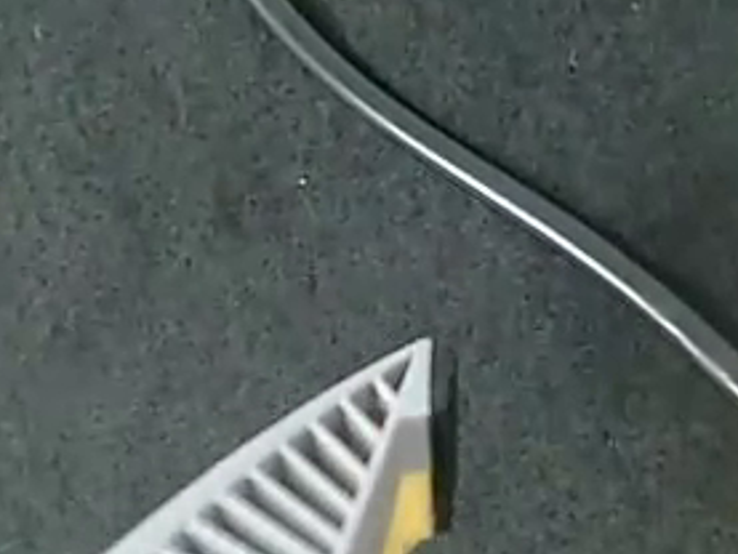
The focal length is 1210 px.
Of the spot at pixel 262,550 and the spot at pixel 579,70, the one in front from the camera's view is the spot at pixel 262,550.
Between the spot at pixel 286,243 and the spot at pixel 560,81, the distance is 45 millimetres.
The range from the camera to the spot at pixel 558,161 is 157 millimetres.
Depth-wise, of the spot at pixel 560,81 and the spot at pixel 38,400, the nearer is the spot at pixel 560,81.
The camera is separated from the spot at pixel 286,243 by 174 millimetres.
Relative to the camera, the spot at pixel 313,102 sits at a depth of 173 millimetres.
